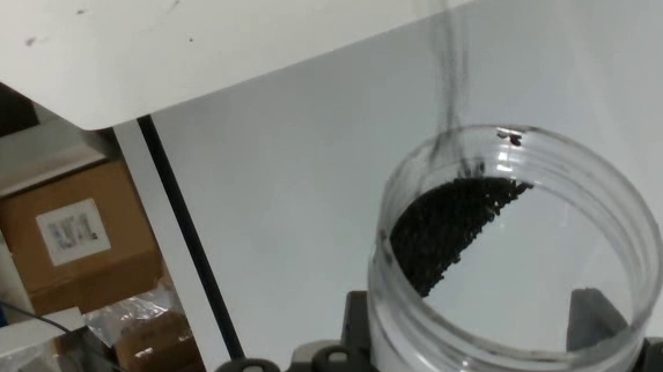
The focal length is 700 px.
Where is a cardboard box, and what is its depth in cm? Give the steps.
Position in the image: (81, 240)
Opposite edges: (58, 180), (103, 305)
Span in the image = √((103 − 58)² + (305 − 180)²) = 133 px
Physical span ≈ 23.1 cm
Distance from the camera = focal length × physical span / span in the image = 700 × 23.1 / 133 = 121.6 cm
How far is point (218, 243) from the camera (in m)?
1.115
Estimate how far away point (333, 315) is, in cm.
110.9
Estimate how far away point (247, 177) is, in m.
1.104
